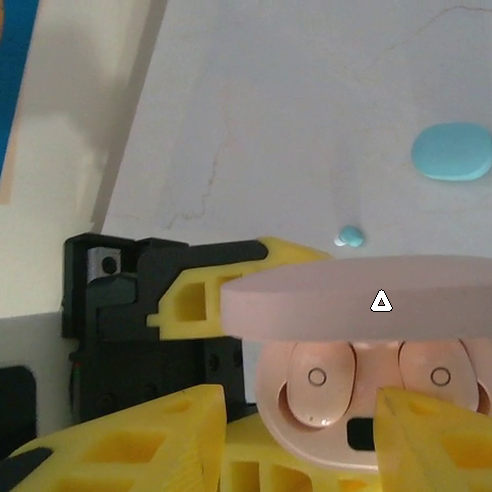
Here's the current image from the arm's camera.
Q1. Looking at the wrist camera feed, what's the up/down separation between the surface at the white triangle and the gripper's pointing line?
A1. 38 millimeters up

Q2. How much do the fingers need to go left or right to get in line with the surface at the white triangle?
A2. 12 millimeters right

